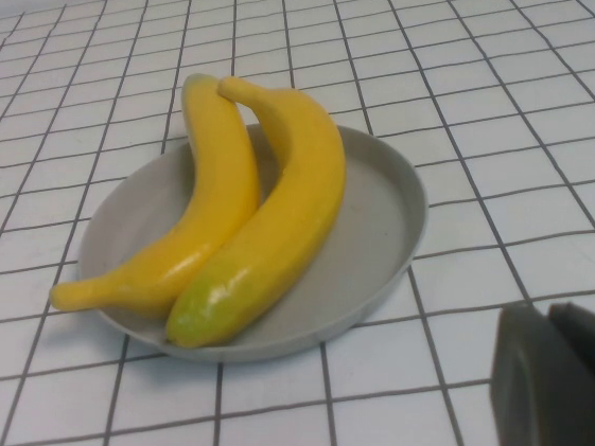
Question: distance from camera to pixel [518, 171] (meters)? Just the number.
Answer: 0.380

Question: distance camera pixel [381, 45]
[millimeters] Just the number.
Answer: 543

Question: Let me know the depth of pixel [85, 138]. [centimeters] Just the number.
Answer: 49.9

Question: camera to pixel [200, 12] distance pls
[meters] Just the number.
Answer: 0.672

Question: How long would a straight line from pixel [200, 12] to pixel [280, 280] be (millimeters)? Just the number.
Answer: 457

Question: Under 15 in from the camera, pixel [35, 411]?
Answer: Yes.

